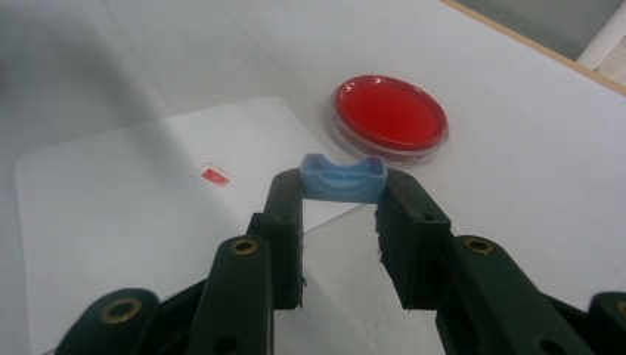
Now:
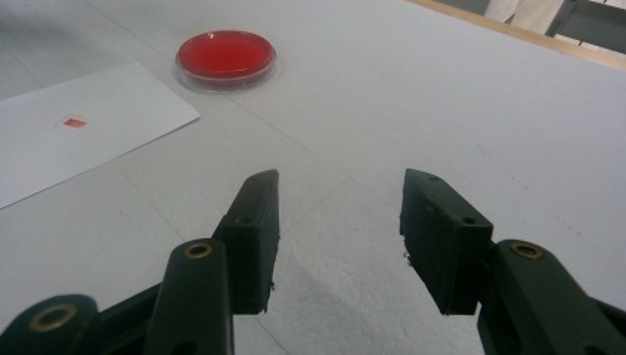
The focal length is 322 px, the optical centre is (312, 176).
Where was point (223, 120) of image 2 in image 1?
hidden
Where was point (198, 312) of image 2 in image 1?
on the gripper
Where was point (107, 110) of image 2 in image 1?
[251, 164]
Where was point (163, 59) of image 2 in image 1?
[307, 98]
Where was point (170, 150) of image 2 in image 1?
[337, 248]
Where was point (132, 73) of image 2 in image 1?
[274, 111]
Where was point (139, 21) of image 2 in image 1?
[273, 38]
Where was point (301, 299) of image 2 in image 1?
out of view
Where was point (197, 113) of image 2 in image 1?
hidden
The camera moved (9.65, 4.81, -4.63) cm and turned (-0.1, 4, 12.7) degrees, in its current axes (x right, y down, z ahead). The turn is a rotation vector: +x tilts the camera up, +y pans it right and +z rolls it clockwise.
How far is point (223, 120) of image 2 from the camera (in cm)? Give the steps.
Same point in image 1: hidden, so can't triangulate
Depth ≈ 22.2 cm
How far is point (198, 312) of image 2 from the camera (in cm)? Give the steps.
Same point in image 1: it moves with the camera, so can't triangulate
Depth ≈ 5.2 cm
